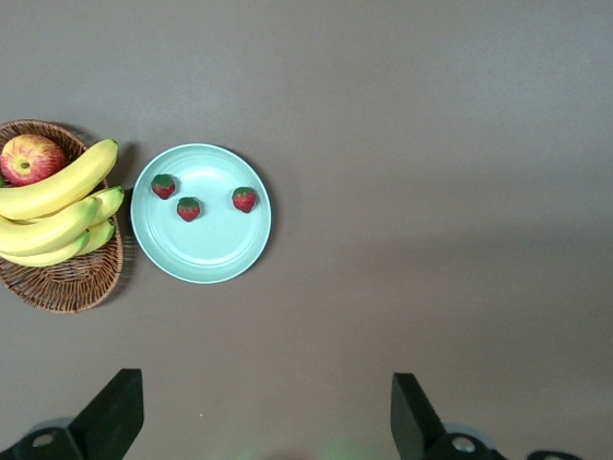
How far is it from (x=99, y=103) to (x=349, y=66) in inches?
13.62

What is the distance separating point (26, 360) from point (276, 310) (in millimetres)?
422

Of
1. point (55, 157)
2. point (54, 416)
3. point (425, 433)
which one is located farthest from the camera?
point (54, 416)

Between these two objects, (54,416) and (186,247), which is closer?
(186,247)

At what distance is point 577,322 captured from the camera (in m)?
0.637

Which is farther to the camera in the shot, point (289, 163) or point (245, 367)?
point (245, 367)

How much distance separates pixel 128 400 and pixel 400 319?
21.67 inches

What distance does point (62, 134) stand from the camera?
55.7cm

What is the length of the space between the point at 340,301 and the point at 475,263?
8.04 inches

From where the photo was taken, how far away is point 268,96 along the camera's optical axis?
57.5 centimetres

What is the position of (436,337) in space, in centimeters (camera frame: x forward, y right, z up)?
(64.7, 19.8, -16.3)

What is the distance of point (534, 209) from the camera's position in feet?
1.975

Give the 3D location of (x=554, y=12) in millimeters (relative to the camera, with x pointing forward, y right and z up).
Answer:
(548, 315, 276)

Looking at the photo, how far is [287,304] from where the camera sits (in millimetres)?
640

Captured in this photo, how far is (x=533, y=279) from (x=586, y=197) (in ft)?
0.438

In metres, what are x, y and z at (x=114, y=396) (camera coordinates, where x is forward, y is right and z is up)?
(0.126, -0.059, -0.051)

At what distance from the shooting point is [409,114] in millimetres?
577

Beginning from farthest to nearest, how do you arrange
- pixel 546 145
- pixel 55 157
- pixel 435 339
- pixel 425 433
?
pixel 435 339, pixel 546 145, pixel 55 157, pixel 425 433

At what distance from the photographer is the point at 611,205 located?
0.599 meters

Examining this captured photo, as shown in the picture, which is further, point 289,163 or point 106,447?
point 289,163

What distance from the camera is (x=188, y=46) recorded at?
0.562m

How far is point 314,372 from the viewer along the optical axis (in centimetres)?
66.3
